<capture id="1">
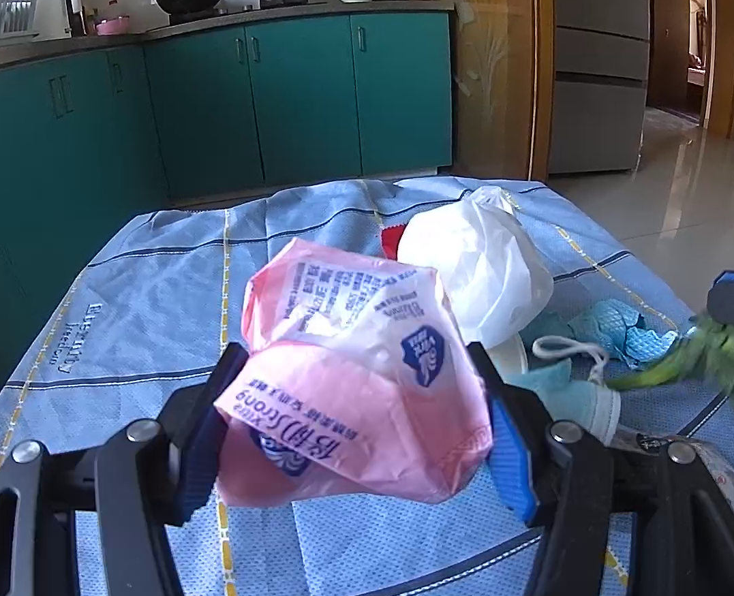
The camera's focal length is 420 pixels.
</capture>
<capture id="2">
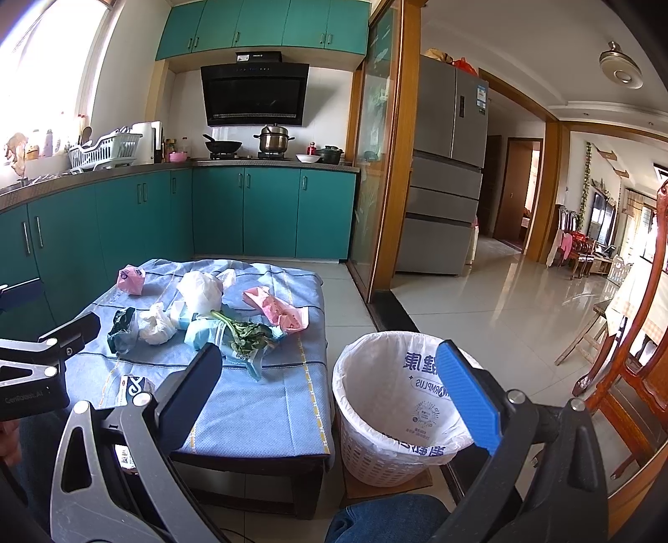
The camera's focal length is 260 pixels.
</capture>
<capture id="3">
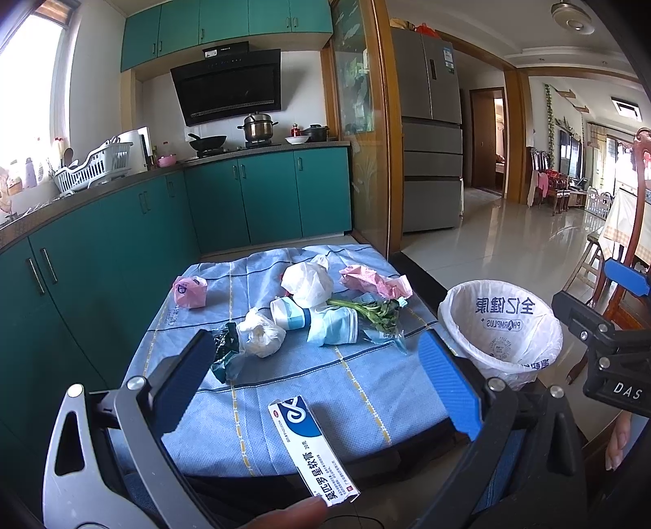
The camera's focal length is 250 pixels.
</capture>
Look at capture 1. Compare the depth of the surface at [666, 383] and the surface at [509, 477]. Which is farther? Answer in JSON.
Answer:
{"estimate": "surface at [666, 383]"}
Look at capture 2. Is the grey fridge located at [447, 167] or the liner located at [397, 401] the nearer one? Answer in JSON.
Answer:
{"estimate": "liner"}
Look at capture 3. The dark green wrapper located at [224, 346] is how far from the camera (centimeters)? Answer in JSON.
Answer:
{"estimate_cm": 30.4}
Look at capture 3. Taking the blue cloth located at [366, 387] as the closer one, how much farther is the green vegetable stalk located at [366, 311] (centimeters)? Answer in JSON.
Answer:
{"estimate_cm": 6.3}
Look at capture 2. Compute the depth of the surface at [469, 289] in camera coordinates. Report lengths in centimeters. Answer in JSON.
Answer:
{"estimate_cm": 196.3}
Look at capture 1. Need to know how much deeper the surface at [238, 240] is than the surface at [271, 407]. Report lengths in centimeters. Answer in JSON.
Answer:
{"estimate_cm": 31.2}
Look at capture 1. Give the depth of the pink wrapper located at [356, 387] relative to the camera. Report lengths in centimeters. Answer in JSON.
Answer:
{"estimate_cm": 8.6}
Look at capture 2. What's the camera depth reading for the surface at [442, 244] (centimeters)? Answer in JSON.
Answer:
{"estimate_cm": 201.8}
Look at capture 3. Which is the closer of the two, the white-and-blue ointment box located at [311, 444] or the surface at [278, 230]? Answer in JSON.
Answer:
{"estimate": "white-and-blue ointment box located at [311, 444]"}
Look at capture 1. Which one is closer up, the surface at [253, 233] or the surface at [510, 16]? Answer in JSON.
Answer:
{"estimate": "surface at [253, 233]"}
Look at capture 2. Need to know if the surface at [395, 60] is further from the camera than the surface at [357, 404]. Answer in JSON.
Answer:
{"estimate": true}
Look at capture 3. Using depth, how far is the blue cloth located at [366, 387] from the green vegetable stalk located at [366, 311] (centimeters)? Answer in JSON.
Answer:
{"estimate_cm": 11.0}
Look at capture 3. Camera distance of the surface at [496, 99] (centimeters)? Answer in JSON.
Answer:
{"estimate_cm": 316.9}
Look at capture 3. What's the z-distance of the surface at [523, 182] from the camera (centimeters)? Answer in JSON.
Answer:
{"estimate_cm": 293.5}
